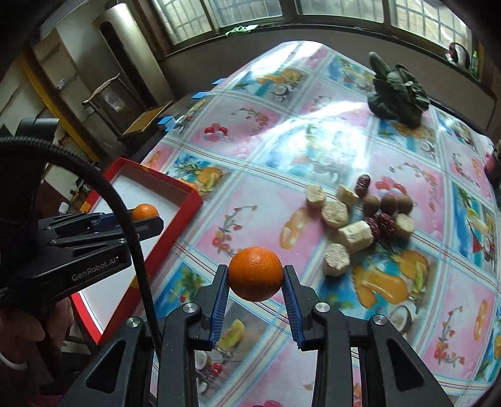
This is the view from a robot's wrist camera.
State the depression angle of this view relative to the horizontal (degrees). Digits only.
54
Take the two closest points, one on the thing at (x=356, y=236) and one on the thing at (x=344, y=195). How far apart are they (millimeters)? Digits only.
25
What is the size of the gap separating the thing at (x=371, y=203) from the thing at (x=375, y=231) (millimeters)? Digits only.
10
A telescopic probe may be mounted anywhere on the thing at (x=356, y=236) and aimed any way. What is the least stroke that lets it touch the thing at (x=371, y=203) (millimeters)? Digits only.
23
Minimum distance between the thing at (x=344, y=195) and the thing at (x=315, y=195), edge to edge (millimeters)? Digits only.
14
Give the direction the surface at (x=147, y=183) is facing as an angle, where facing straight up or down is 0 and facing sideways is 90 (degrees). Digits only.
3
